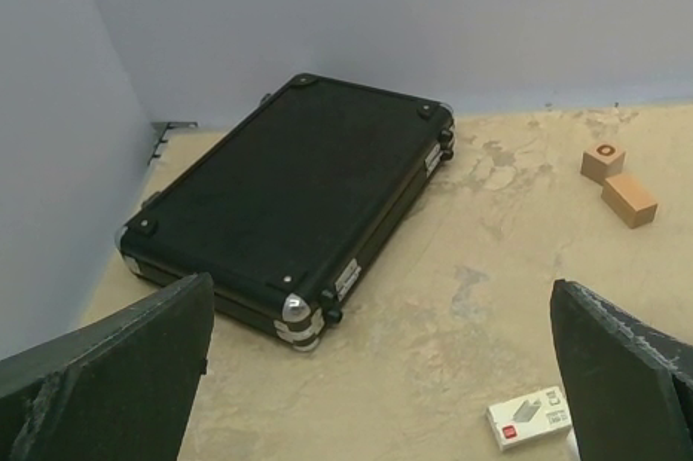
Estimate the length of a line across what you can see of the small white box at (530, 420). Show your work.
True size ≈ 2.8 cm
Edges: (522, 396), (536, 437)
Size in the image = √((536 - 522)² + (437 - 396)²) = 43 px
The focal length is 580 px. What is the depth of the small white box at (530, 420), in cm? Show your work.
Depth = focal length × true size / size in the image = 580 × 2.8 / 43 = 37.8 cm
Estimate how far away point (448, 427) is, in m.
0.42
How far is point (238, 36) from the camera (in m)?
0.68
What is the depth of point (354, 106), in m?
0.62
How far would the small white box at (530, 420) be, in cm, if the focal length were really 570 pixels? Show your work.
Depth = focal length × true size / size in the image = 570 × 2.8 / 43 = 37.1 cm
